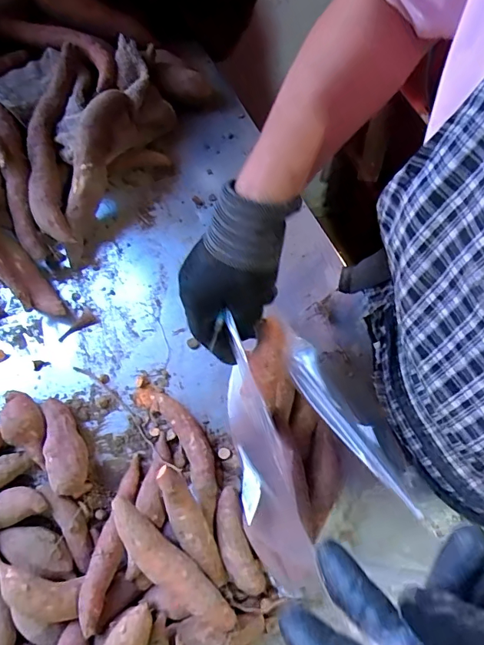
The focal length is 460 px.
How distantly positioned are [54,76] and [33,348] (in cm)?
30.9

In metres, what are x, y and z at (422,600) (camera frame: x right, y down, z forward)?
(0.082, 0.126, 0.208)

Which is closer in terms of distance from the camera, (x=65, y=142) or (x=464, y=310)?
(x=464, y=310)

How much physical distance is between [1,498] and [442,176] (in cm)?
44.6

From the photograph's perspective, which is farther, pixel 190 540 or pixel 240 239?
pixel 190 540

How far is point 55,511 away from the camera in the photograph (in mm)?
430

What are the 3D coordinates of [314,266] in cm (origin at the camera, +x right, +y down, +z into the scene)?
(8.3, -6.4, 52.5)

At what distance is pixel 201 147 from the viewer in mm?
585

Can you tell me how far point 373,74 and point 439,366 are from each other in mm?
217

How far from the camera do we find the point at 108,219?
0.552 meters

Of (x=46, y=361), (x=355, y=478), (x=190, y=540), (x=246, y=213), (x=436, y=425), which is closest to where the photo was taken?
(x=246, y=213)

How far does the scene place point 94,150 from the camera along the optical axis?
504 mm

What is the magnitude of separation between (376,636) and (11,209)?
0.511 meters

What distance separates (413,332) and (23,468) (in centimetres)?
39.0

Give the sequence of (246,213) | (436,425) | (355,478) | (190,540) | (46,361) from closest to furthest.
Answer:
(246,213)
(436,425)
(190,540)
(355,478)
(46,361)

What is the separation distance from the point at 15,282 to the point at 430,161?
16.26 inches

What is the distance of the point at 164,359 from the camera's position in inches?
19.55

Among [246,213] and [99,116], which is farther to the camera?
[99,116]

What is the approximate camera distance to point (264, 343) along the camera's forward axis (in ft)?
1.234

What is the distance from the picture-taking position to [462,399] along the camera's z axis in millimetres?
272

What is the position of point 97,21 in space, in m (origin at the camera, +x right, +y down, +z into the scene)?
(-0.178, -0.369, 0.564)

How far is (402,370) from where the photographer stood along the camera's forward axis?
1.223ft

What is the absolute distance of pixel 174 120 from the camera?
0.559 meters
